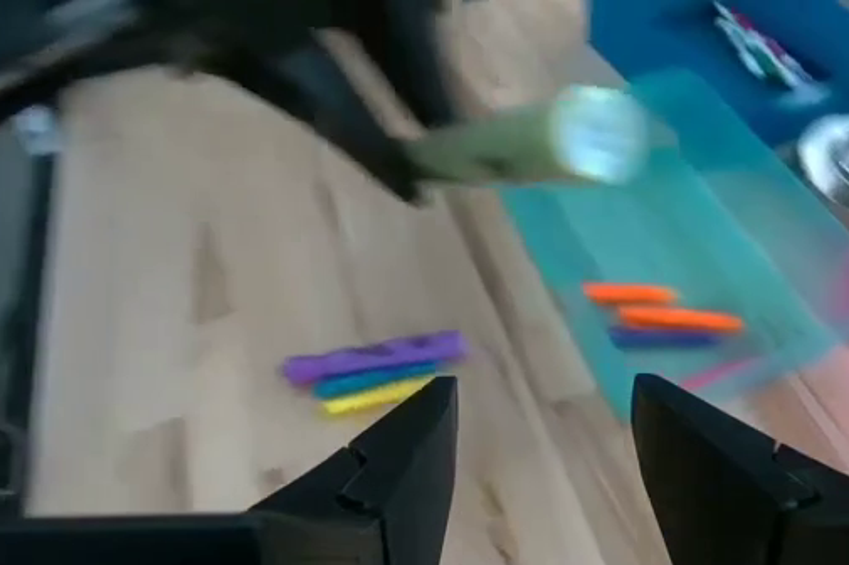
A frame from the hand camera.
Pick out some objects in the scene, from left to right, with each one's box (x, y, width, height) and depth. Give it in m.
- purple marker: [282, 331, 185, 54], 0.369 m
- blue marker: [313, 362, 127, 37], 0.359 m
- orange marker: [583, 282, 95, 22], 0.396 m
- purple marker: [610, 326, 111, 22], 0.380 m
- orange marker: [619, 306, 124, 25], 0.384 m

